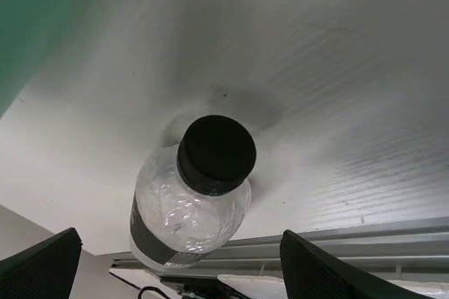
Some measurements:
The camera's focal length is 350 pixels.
Robot self-check: advance 4 centimetres in gripper direction; still short of the short black-labelled bottle at (x=191, y=192)? Answer yes or no.
Answer: No
left/right distance from the fingertips to the short black-labelled bottle at (x=191, y=192)
I need it in cm.
Answer: right: 0.5
